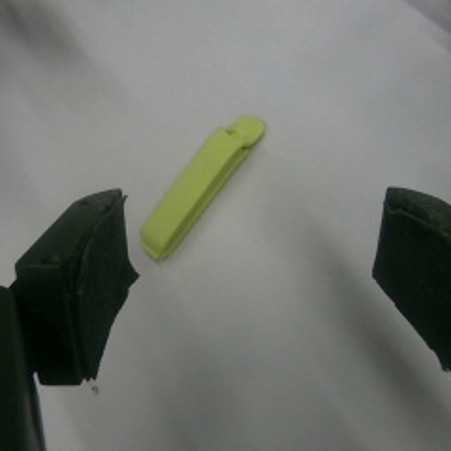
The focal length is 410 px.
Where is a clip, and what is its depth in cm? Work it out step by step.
Position in the image: (198, 185)
Edge pixels: (146, 251), (252, 114)
Apparent span = √((252 - 146)² + (251 - 114)²) = 173 px
Actual span ≈ 6.9 cm
Distance = focal length · actual span / apparent span = 410 · 6.9 / 173 = 16.4 cm
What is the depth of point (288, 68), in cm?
17.1
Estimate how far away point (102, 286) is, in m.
0.083
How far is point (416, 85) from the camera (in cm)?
15.3
